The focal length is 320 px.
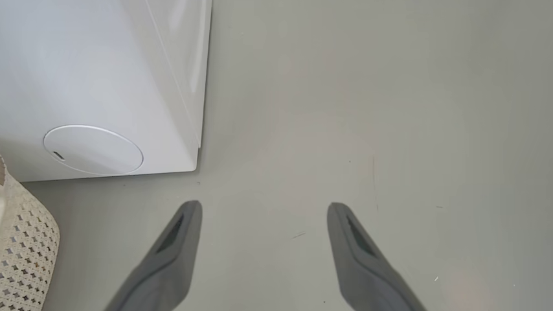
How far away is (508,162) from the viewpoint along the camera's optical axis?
1.377 ft

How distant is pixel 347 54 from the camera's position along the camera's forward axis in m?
0.544

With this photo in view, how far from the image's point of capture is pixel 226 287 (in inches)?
13.28

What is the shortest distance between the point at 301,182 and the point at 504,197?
0.241 metres

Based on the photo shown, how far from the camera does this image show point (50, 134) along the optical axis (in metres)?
0.320

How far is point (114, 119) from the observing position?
1.020 feet

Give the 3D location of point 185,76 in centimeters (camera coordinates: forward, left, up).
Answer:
(37.7, 10.9, 9.4)

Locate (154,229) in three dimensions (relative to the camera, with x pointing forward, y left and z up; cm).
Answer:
(37.7, 14.8, -9.0)

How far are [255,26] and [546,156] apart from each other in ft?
1.591

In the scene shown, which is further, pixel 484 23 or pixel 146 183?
pixel 484 23

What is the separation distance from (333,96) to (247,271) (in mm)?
286

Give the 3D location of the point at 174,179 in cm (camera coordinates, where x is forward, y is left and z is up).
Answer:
(41.4, 13.5, -3.3)

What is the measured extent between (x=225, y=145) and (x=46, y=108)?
0.216 meters

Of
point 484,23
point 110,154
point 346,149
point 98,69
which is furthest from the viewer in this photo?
point 484,23

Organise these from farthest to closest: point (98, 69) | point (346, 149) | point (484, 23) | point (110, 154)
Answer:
point (484, 23) → point (346, 149) → point (110, 154) → point (98, 69)

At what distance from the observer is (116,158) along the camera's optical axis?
0.367 metres

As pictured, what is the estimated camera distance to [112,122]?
1.036ft

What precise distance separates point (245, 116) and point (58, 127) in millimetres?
241

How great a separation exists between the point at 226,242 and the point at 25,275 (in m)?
0.206

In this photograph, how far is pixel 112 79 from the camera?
26.8 centimetres

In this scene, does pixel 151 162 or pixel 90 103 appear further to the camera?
pixel 151 162

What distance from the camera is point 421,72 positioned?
515mm
